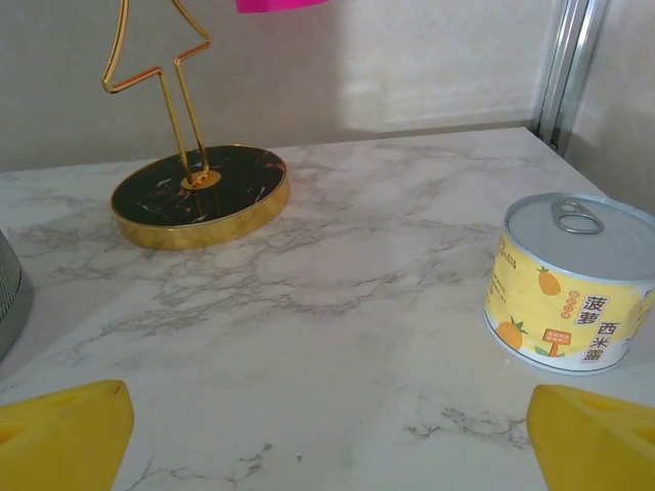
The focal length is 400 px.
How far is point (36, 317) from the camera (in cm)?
26.1
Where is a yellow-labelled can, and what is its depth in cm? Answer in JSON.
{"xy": [571, 291], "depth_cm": 17.3}
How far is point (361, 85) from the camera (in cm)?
44.7
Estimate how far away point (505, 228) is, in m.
0.202
